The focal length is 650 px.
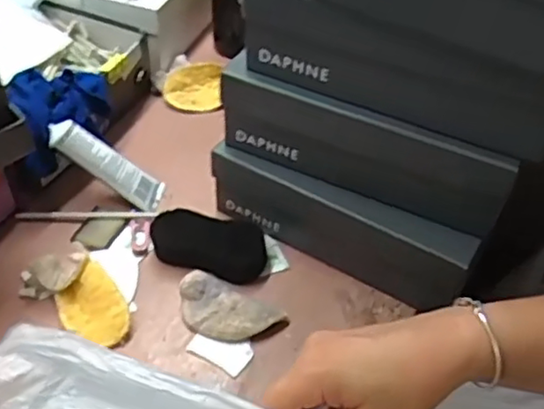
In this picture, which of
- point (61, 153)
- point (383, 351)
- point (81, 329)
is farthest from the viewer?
point (61, 153)

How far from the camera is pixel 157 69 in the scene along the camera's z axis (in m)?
0.912

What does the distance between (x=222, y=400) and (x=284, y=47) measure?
0.359 meters

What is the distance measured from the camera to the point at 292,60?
61.6 cm

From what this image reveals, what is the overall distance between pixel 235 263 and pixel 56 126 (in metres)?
0.249

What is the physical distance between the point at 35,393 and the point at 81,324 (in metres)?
0.274

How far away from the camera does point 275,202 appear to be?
2.349 feet

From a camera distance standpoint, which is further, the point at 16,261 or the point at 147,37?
the point at 147,37

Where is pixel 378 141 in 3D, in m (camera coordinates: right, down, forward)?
(0.101, -0.059, 0.613)

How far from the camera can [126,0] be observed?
0.888 metres

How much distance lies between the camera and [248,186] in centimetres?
72.0

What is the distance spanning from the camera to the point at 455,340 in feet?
1.191

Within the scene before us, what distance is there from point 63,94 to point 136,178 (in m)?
0.122

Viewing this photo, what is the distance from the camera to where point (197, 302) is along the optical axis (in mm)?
672

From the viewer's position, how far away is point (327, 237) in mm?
717

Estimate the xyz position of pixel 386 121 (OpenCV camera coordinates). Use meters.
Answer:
(0.106, -0.077, 0.605)

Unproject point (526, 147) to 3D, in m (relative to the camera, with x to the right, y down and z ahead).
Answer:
(0.215, -0.048, 0.548)

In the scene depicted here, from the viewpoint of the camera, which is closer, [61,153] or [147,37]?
[61,153]

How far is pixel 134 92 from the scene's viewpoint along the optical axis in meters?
0.904

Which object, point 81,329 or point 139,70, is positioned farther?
point 139,70

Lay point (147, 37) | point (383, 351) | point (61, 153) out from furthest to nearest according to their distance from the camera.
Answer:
point (147, 37) > point (61, 153) > point (383, 351)

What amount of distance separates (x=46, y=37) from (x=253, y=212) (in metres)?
0.377

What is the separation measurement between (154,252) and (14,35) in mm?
385
